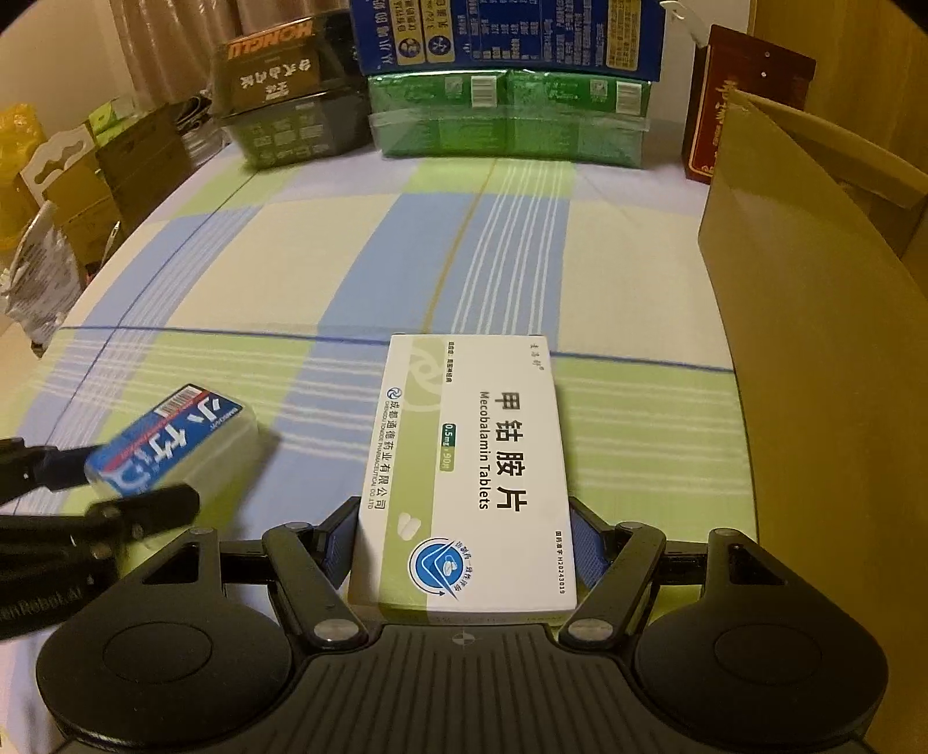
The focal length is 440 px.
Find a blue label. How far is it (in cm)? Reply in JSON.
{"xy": [133, 461], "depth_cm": 14.9}
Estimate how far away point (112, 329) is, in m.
0.292
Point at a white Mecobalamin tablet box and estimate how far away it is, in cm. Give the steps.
Position in the image: (465, 517)
Edges: (365, 478), (565, 479)
Apparent size = √((565 − 365)² + (479 − 478)²) = 200 px
Real size ≈ 6.3 cm
Depth = focal length × real size / apparent size = 440 × 6.3 / 200 = 13.9 cm
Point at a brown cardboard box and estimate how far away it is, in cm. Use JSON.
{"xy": [823, 312], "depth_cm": 11.7}
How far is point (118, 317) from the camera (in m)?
0.300
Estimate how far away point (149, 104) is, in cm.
84.1
